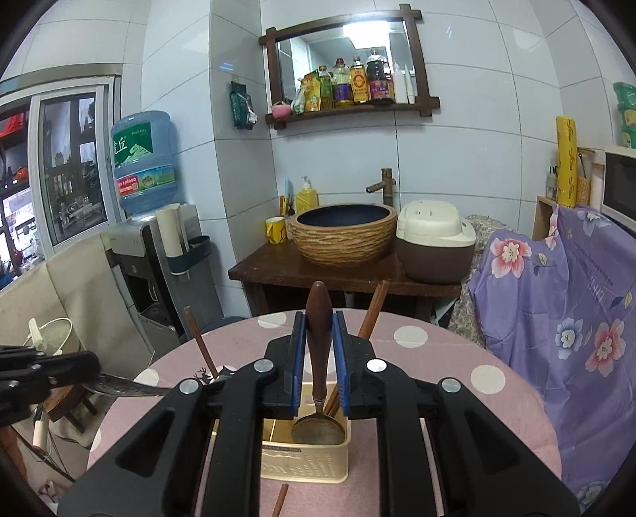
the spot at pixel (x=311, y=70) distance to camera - 0.905 m.
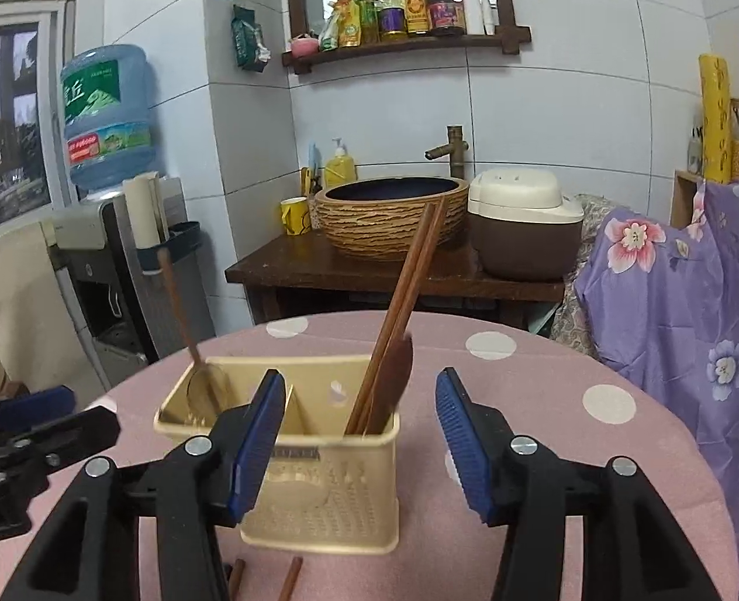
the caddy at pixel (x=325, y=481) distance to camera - 0.185 m.
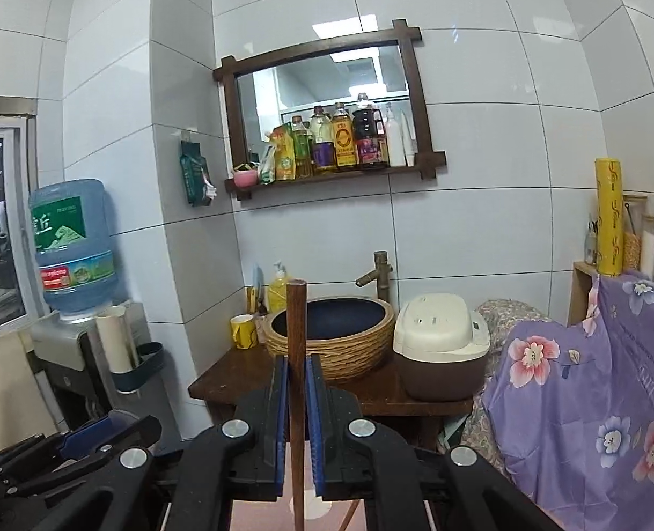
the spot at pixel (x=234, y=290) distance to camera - 1.209 m.
